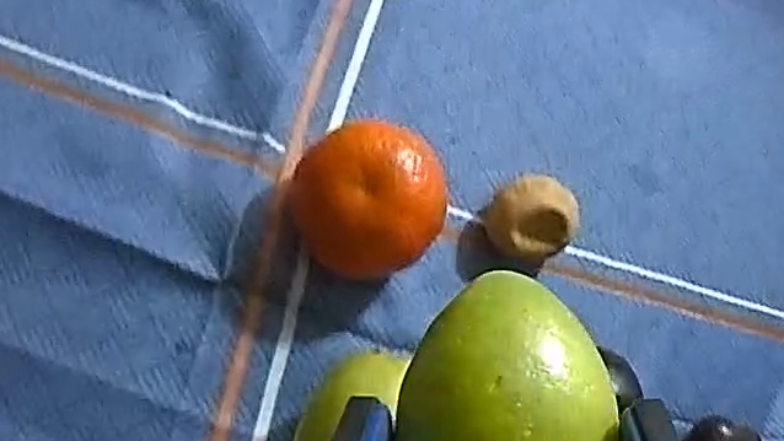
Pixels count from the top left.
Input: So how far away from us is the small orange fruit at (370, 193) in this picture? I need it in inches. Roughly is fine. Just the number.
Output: 7
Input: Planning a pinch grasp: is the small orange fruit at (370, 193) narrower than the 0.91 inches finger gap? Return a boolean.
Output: false
